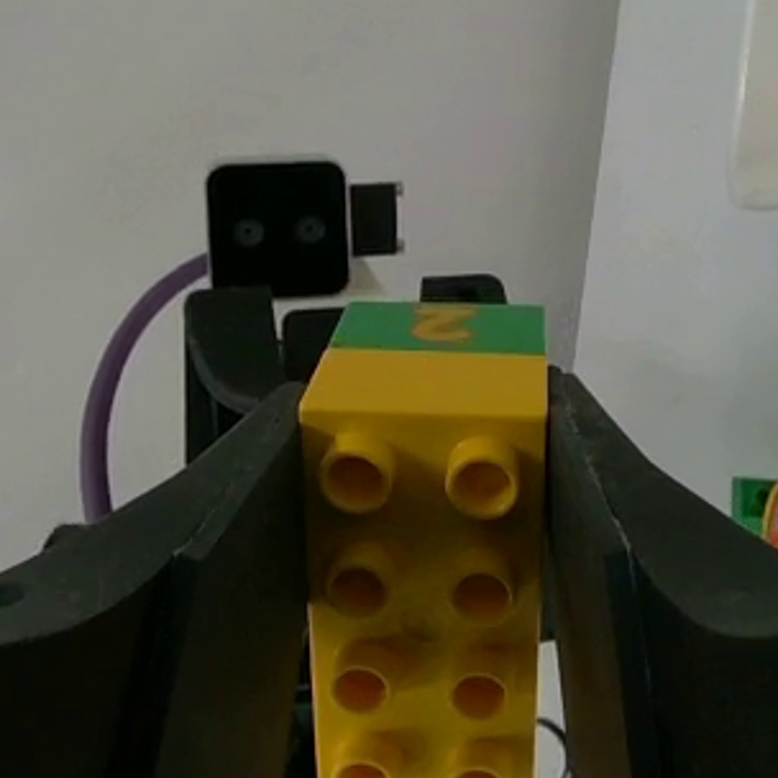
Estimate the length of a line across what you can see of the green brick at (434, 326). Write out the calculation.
Actual size ≈ 3.0 cm
Edge pixels: (342, 324), (544, 330)
Size in the image = √((544 - 342)² + (330 - 324)²) = 202 px
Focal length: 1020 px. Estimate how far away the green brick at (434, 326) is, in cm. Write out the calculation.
Distance = focal length × actual size / size in the image = 1020 × 3.0 / 202 = 15.1 cm
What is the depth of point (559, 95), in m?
0.826
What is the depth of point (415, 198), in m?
0.809
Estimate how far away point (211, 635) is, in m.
0.083
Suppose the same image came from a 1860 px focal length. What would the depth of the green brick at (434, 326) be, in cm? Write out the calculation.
Distance = focal length × actual size / size in the image = 1860 × 3.0 / 202 = 27.6 cm
